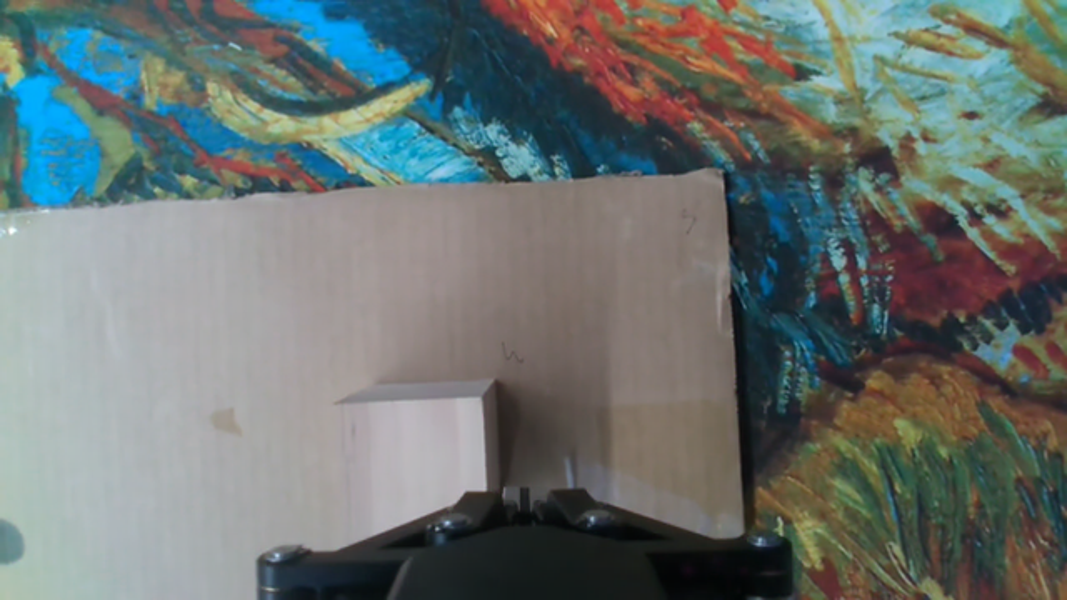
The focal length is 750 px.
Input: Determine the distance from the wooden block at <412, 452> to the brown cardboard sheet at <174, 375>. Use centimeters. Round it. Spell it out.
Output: fourteen centimetres
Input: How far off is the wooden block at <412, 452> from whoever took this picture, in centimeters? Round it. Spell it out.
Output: twenty-nine centimetres
